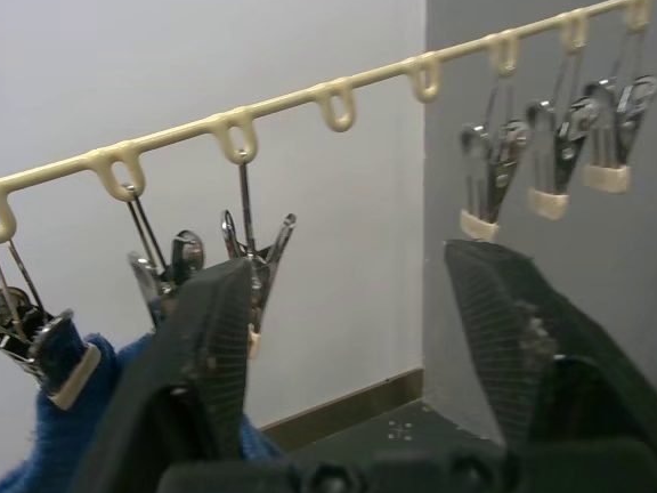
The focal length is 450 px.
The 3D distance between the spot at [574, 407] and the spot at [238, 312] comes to 2 inches.
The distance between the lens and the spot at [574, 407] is 3 inches.
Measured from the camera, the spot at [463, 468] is 2 inches away.
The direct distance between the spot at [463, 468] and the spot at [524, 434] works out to 1 inch.
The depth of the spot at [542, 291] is 3 inches.
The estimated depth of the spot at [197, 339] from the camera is 3 inches.
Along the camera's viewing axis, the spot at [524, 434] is 3 inches out.
